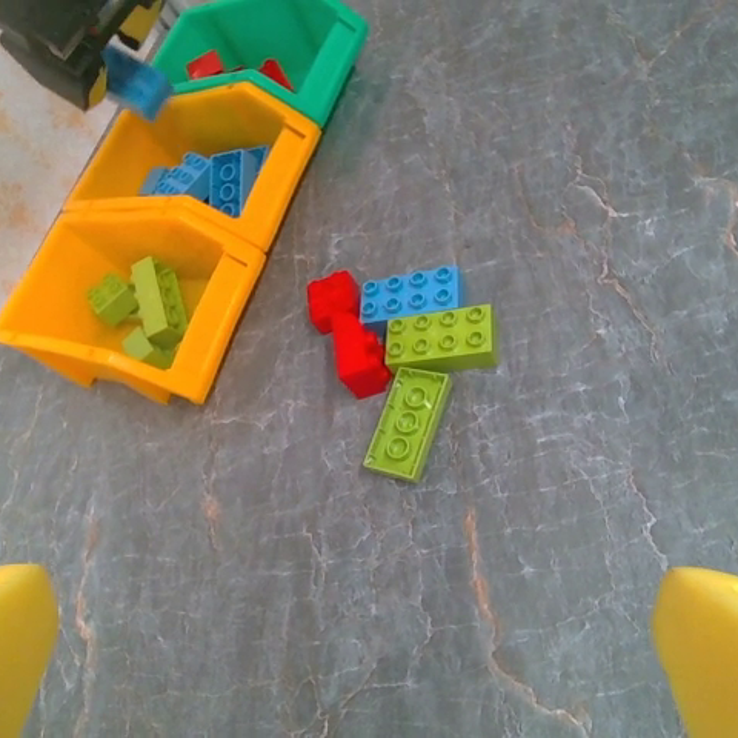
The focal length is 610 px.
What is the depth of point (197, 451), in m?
0.42
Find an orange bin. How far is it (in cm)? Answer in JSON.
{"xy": [234, 116], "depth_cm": 48.6}
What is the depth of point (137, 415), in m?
0.46
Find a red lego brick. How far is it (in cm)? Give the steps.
Location: (332, 295)
Endpoints: (309, 311), (359, 291)
Size in the image = √((359 − 309)² + (311 − 291)²) = 54 px
Physical size ≈ 3.6 cm
Distance = focal length × physical size ÷ size in the image = 610 × 3.6 ÷ 54 = 40.7 cm
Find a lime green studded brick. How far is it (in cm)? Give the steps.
Location: (405, 434)
Endpoints: (390, 473), (427, 372)
Size in the image = √((427 − 390)² + (473 − 372)²) = 108 px
Physical size ≈ 6.3 cm
Distance = focal length × physical size ÷ size in the image = 610 × 6.3 ÷ 108 = 35.6 cm
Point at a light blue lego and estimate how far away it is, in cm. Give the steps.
Location: (415, 292)
Endpoints: (360, 311), (461, 289)
Size in the image = √((461 − 360)² + (311 − 289)²) = 103 px
Physical size ≈ 6.5 cm
Distance = focal length × physical size ÷ size in the image = 610 × 6.5 ÷ 103 = 38.5 cm
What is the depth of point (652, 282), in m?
0.34
